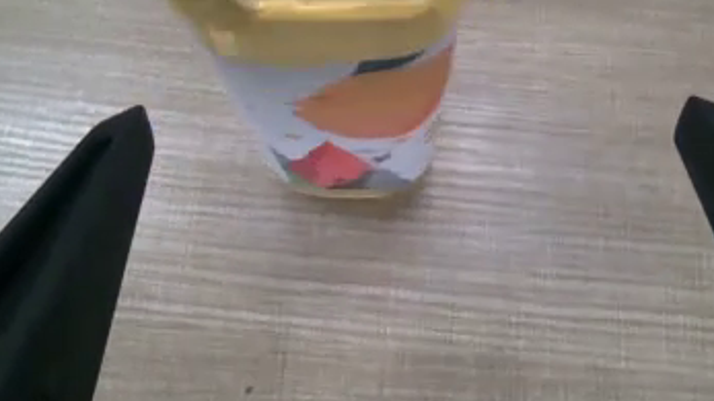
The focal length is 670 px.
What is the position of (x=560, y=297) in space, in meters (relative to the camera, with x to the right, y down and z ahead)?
(0.073, 0.034, 0.241)

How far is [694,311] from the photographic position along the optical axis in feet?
0.781

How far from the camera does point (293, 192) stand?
0.824 ft

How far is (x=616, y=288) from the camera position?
0.792 feet

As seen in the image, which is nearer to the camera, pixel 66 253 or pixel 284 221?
pixel 66 253

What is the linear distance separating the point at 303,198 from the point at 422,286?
0.178 ft

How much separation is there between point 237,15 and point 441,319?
0.146 m

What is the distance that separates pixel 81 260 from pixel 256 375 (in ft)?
0.511

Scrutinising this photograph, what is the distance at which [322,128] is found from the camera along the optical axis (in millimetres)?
172

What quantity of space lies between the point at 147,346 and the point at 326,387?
0.065 meters

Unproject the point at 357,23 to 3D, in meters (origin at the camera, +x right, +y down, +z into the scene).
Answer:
(0.000, -0.035, 0.131)

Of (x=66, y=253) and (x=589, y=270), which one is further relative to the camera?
(x=589, y=270)

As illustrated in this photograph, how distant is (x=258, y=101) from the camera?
16.4 cm

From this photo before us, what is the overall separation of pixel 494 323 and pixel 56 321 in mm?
182

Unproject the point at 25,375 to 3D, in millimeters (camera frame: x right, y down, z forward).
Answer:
(-36, 19, 75)

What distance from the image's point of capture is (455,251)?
0.247 metres

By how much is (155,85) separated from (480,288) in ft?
0.481

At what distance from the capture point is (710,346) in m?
0.235

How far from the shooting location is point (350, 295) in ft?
0.799

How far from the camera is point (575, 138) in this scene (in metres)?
0.254

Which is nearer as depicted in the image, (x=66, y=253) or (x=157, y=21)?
(x=66, y=253)
